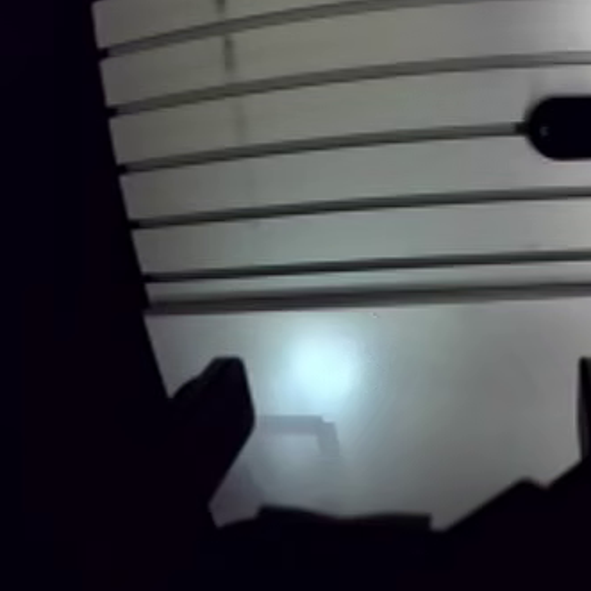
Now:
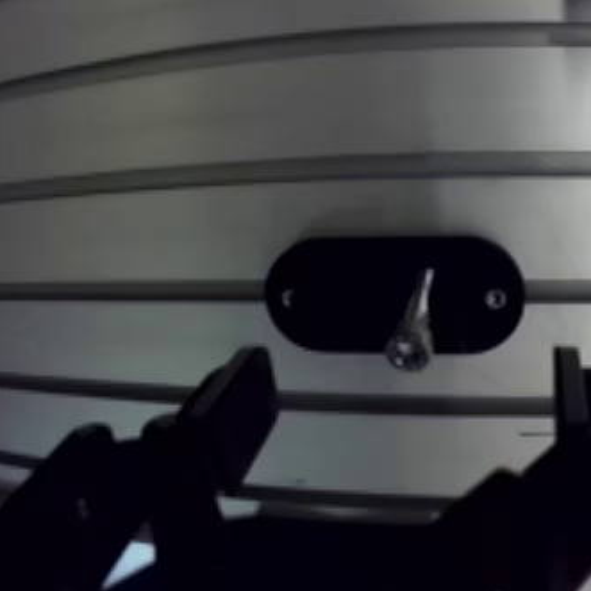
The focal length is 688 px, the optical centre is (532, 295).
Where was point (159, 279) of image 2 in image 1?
[449, 126]
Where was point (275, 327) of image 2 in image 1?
[534, 148]
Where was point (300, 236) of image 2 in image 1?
[546, 97]
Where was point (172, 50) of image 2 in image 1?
out of view
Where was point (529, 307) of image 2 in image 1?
out of view
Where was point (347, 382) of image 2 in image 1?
[570, 181]
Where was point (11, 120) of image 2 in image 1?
[327, 31]
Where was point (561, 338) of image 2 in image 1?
out of view
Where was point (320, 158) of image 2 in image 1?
[557, 53]
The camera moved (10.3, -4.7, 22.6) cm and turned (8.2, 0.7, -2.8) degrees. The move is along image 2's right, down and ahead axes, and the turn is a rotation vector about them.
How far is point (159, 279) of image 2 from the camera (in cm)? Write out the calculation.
Same point in image 1: (449, 126)
Lens distortion: too large to triangulate
Depth ≈ 26.9 cm
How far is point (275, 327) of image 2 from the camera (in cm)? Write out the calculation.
Same point in image 1: (534, 148)
Lens distortion: too large to triangulate
Depth ≈ 27.4 cm
